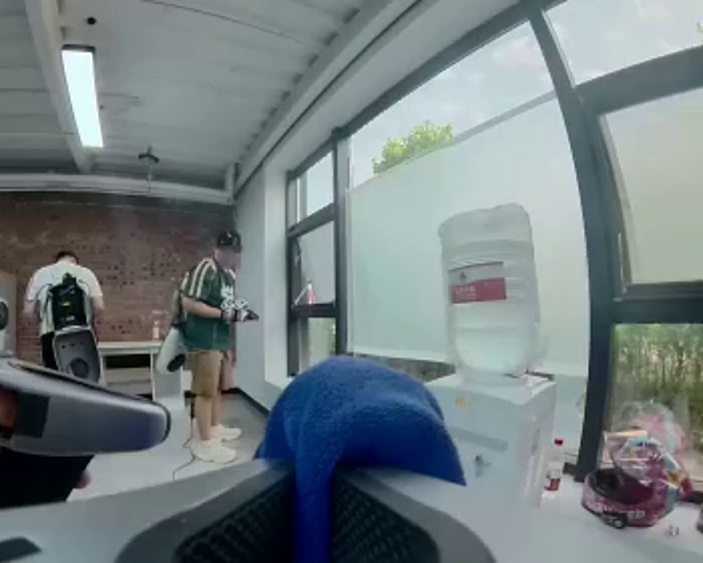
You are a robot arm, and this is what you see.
From the camera's point of view, is the cloth at (x=334, y=429) or the dispenser at (x=499, y=417) farther away?
the dispenser
Find the depth of point (x=113, y=228).
about 9.9ft
I'm trying to figure out if point (x=563, y=206) or point (x=286, y=93) is closer to the camera. Which?
point (x=563, y=206)
is point (x=117, y=218) further away than 4ft from cam
yes
